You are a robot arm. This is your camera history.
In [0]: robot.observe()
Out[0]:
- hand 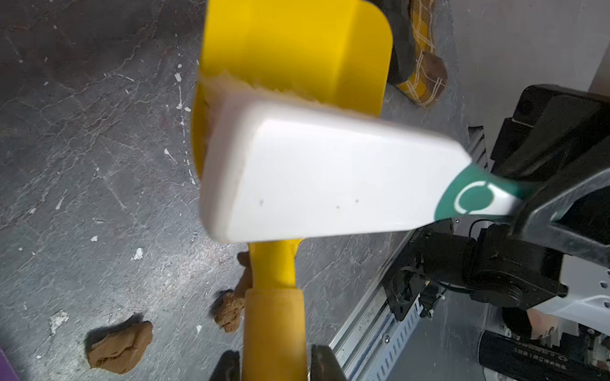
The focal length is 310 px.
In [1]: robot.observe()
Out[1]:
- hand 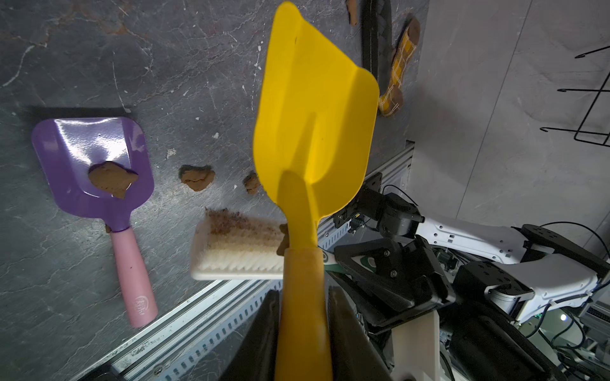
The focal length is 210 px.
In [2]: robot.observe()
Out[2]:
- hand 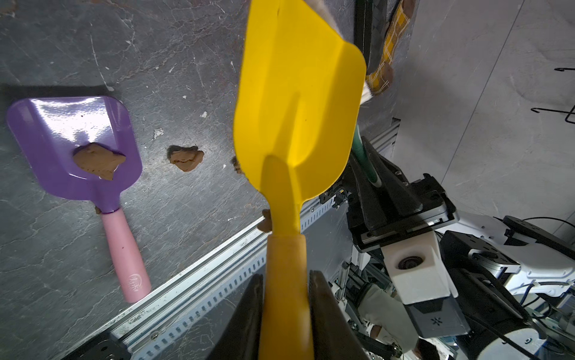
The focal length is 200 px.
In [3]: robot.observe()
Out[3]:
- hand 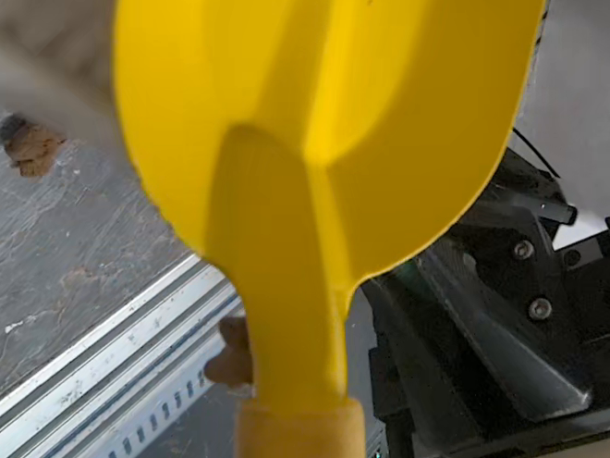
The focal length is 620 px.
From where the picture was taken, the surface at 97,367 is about 359 mm away.
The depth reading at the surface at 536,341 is 166 mm.
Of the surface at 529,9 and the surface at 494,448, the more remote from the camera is the surface at 494,448.
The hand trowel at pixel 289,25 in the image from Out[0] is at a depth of 107 mm.
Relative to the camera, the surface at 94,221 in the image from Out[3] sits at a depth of 311 mm.
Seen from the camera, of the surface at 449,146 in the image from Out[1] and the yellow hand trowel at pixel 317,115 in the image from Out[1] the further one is the surface at 449,146 in the image from Out[1].
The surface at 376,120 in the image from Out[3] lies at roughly 117 mm from the camera.
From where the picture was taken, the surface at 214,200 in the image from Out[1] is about 281 mm away.
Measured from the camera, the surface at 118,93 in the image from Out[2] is 180 mm away.
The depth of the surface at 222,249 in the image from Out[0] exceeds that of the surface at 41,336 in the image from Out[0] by 78 mm.
